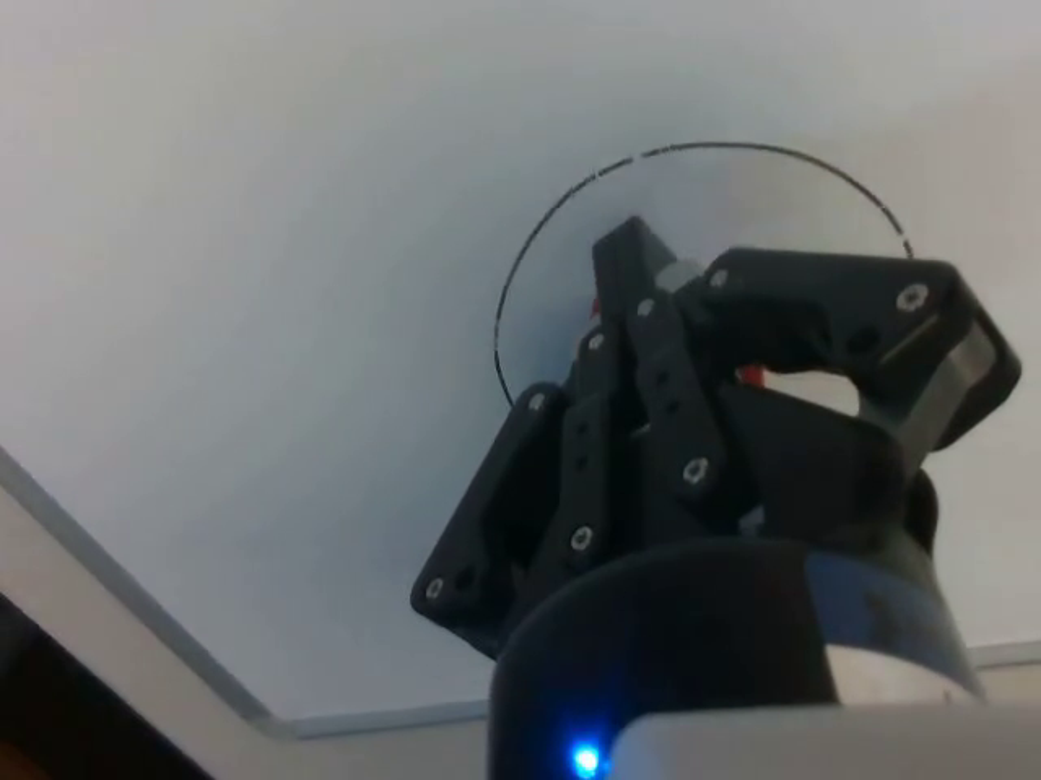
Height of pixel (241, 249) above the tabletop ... 0.0 inches
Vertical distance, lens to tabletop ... 9.6 inches
